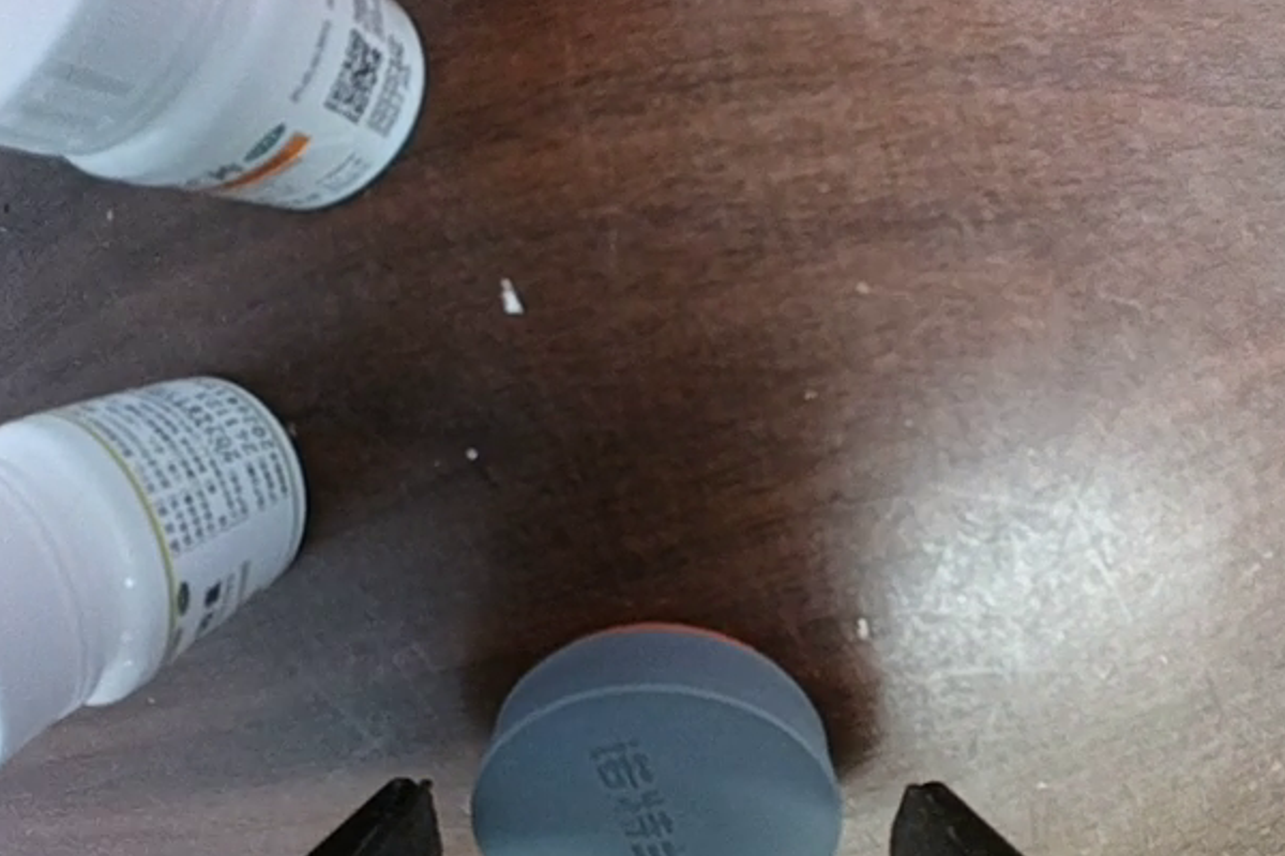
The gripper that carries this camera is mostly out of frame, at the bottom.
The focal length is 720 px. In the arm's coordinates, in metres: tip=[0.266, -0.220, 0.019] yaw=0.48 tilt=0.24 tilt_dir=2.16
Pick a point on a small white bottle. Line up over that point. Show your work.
Small white bottle: pixel (123, 518)
Spot straight below the gripper: (667, 826)
Gap right in the image ~ -0.054 m
Gap up in the image ~ 0.052 m
Image right, in the arm's axes = (cos(yaw), sin(yaw)) = (cos(0.48), sin(0.48)) = (0.887, 0.462)
Image up, in the arm's axes = (-sin(yaw), cos(yaw)) = (-0.462, 0.887)
Move = gap right * image right + gap up * image up = -0.054 * (0.887, 0.462) + 0.052 * (-0.462, 0.887) = (-0.072, 0.021) m
New position = tip + move = (0.266, -0.220) + (-0.072, 0.021) = (0.194, -0.199) m
Length of the move = sqrt((-0.072)**2 + 0.021**2) = 0.075 m
Lined up before moving (within 0.02 m)? 0.075 >= 0.02, so no
